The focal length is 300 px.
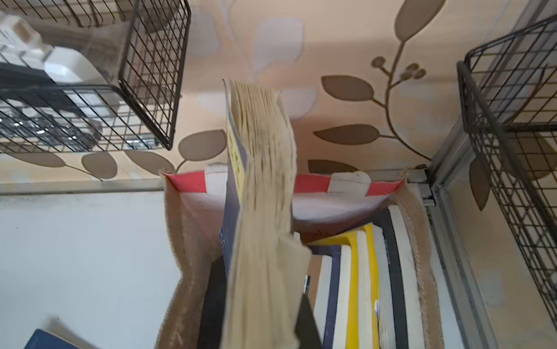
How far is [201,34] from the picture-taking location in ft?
1.110

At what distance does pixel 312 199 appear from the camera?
335mm

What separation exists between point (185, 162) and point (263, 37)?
0.960 ft

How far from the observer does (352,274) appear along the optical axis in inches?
12.52

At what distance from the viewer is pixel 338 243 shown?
343mm

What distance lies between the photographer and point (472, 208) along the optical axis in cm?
49.8

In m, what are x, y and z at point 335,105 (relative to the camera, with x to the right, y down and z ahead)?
(0.083, -0.096, 0.438)

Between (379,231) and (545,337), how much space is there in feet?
0.724

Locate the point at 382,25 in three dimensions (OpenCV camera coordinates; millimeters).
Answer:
(118, -158, 332)

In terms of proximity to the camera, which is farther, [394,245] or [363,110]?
[363,110]

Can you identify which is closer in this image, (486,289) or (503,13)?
(503,13)

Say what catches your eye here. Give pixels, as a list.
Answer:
- navy book (265, 245)

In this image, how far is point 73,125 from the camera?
21.0 cm

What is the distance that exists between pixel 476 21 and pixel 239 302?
392 millimetres

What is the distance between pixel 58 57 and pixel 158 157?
0.394m

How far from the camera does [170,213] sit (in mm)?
287

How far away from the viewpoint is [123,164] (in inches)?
22.07

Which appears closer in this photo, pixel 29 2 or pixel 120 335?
pixel 29 2
